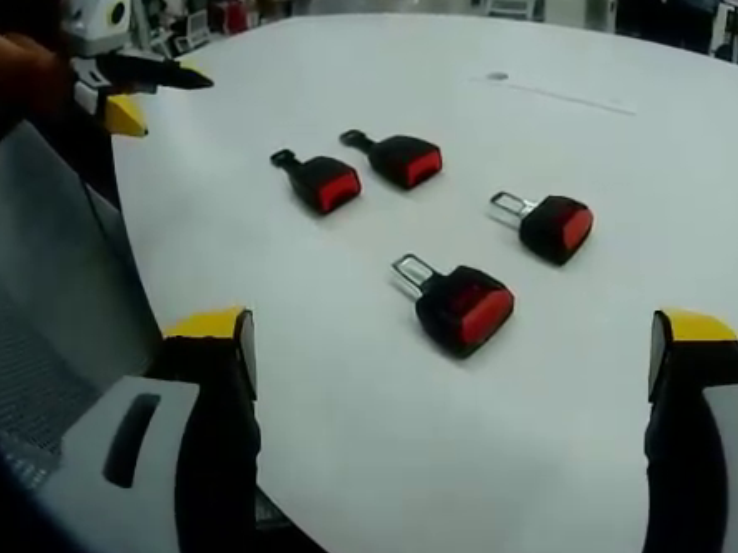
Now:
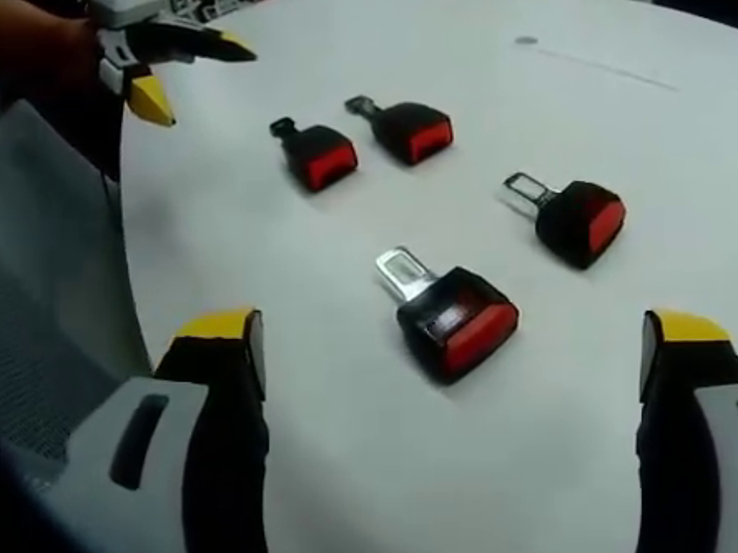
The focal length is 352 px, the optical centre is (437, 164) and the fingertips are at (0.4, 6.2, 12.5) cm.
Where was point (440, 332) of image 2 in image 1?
[456, 314]
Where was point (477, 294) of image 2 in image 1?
[481, 284]
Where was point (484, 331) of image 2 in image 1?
[489, 312]
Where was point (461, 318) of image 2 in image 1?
[471, 302]
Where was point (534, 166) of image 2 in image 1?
[514, 186]
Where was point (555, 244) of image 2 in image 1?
[536, 247]
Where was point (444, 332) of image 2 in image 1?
[459, 314]
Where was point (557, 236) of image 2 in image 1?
[537, 240]
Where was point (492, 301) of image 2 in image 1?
[494, 288]
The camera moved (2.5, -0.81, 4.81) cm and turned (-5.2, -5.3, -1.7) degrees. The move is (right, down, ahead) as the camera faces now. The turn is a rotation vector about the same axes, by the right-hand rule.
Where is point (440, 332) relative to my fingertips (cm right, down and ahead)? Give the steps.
In image 1: (456, 314)
Lens distortion: small
Corrected for the turn = (456, 314) rotated by (5.2, 5.3, 1.7) degrees = (484, 280)
Shift in y = 280 - 332 = -52 px
Pixels from centre = 280 - 164 = 116 px
Depth = (focal length * move down - pixels from centre * move ahead) / shift = (352 * (-0.81) - 116 * 4.81) / (-52) = (-285.12 - 557.96) / (-52) = -843.08 / (-52) = 16.2 cm
Right of the camera ~ 0.1 cm
Down from the camera ~ 8.4 cm
Offset = (right, down, depth) - fingertips = (0.1, 8.4, 16.2) - (0.4, 6.2, 12.5) = (-0.3, 2.2, 3.7) cm
Would the fingertips close on that exact spot? no
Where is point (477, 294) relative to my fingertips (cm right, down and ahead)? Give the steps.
In image 1: (481, 284)
Lens distortion: small
Corrected for the turn = (481, 284) rotated by (5.2, 5.3, 1.7) degrees = (510, 253)
Shift in y = 253 - 294 = -41 px
Pixels from centre = 253 - 164 = 89 px
Depth = (focal length * move down - pixels from centre * move ahead) / shift = (352 * (-0.81) - 89 * 4.81) / (-41) = (-285.12 - 428.09) / (-41) = -713.21 / (-41) = 17.4 cm
Right of the camera ~ 2.1 cm
Down from the camera ~ 6.8 cm
Offset = (right, down, depth) - fingertips = (2.1, 6.8, 17.4) - (0.4, 6.2, 12.5) = (1.7, 0.6, 4.9) cm
Would the fingertips close on that exact spot? no
